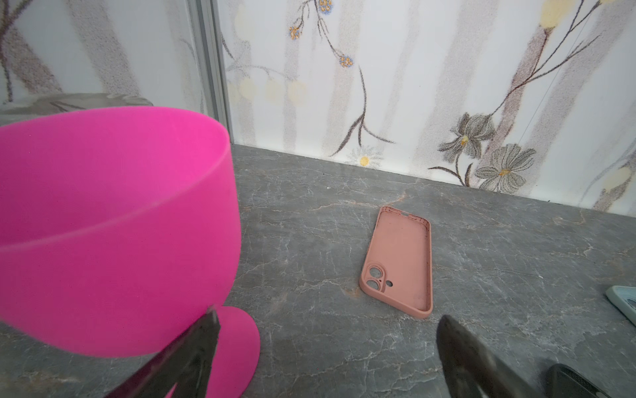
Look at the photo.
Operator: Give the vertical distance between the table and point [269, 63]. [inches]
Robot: 6 inches
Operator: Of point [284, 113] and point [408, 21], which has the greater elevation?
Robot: point [408, 21]
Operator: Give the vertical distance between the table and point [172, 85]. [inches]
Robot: 4 inches
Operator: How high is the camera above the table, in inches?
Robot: 8 inches
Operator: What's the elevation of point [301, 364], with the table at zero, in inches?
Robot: 0 inches
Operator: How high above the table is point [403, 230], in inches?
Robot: 0 inches
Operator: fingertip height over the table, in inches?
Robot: 4 inches
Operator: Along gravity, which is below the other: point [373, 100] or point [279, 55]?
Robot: point [373, 100]
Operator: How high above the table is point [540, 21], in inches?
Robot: 10 inches
